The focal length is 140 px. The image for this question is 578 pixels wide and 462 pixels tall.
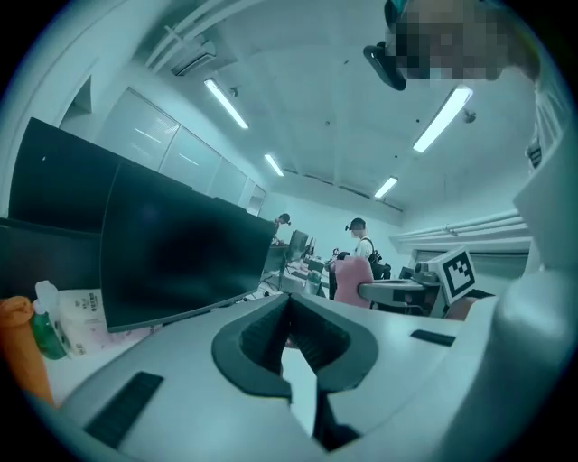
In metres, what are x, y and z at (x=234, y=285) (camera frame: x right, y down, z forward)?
(-0.195, 0.204, 0.455)

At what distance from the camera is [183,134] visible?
1.906m

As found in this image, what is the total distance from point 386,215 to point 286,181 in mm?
4182

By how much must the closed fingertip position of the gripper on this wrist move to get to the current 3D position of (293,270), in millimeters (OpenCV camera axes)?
(57, 427, 1449)

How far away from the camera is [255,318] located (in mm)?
68

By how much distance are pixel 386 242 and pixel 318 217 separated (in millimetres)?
2727

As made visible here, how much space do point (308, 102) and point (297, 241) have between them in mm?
2775

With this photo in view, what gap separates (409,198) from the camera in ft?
12.369

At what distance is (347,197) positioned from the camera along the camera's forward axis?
498.4 centimetres

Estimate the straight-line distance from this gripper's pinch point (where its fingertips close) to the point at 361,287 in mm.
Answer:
148

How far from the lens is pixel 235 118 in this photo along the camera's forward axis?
7.091 feet

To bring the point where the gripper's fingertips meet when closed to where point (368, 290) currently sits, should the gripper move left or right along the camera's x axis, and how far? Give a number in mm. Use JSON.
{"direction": "right", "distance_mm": 118}

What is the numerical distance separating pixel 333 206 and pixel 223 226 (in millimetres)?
5118

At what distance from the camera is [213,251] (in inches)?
13.67

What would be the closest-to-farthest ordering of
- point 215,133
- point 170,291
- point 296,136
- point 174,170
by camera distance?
point 170,291
point 174,170
point 215,133
point 296,136

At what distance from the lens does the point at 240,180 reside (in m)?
3.912

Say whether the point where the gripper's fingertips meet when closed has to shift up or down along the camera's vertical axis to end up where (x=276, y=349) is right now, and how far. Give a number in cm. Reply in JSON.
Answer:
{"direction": "down", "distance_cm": 3.7}

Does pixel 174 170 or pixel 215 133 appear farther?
pixel 215 133

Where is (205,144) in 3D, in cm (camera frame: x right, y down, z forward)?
(-179.6, -183.7, 242.8)

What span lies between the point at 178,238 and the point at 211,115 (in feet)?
11.303

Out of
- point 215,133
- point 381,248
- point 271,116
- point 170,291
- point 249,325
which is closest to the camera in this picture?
point 249,325

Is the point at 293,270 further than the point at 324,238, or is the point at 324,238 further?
the point at 324,238

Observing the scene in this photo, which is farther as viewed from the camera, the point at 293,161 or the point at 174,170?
the point at 293,161

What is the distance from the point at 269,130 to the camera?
10.947 feet

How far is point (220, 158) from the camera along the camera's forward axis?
9.641ft

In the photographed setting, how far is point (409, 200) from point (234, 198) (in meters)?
5.903

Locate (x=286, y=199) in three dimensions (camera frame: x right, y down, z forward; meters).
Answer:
(-0.065, -1.179, 5.397)
